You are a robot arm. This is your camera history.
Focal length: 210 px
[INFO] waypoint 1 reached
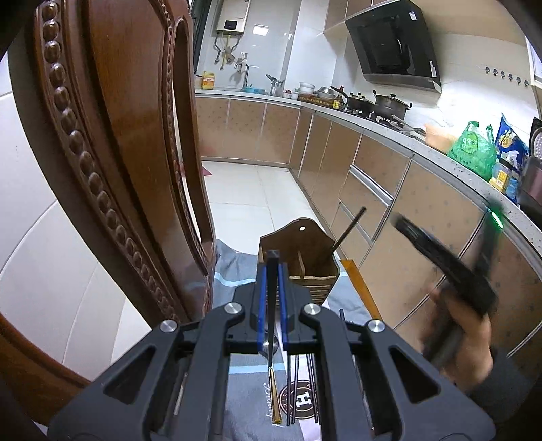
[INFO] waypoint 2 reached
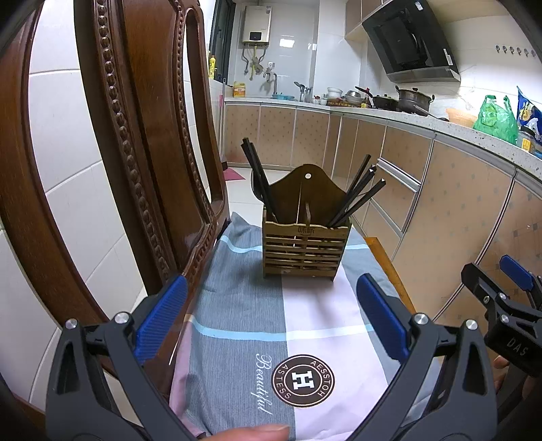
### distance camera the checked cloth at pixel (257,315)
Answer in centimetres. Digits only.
30.5

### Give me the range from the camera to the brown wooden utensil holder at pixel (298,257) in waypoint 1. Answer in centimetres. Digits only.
36.7

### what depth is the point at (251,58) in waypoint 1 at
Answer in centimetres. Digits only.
195.6

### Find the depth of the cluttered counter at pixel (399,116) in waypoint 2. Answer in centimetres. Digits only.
77.9

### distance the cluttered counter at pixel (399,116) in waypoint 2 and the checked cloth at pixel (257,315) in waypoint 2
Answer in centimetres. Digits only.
101.9

